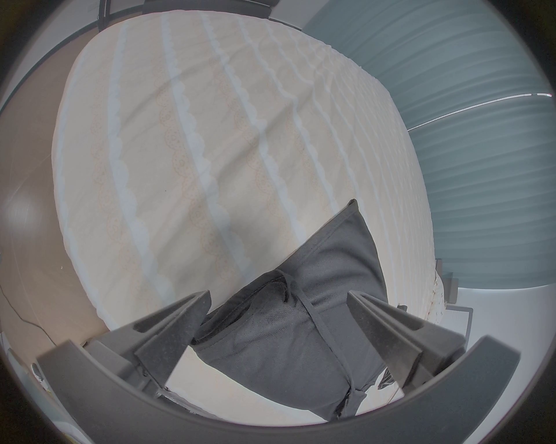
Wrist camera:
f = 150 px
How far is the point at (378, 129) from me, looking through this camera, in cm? ~37.0 cm
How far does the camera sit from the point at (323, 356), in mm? ~177 mm
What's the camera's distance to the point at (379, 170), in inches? ~12.6 in
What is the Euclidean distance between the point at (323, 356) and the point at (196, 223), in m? ~0.258 m
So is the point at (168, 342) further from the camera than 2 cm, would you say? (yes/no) yes
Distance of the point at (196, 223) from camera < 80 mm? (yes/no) no
